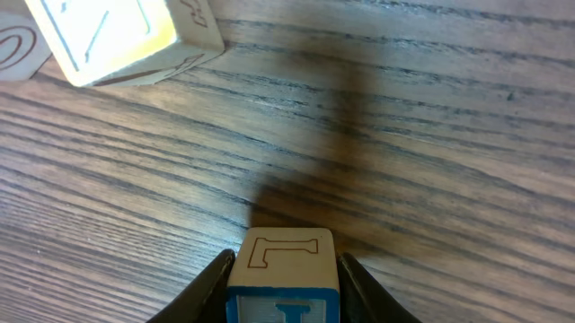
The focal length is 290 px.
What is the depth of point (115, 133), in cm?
10.2
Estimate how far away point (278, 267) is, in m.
0.08
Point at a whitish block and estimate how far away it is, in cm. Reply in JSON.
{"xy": [282, 283], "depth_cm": 7.4}
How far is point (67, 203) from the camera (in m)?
0.11
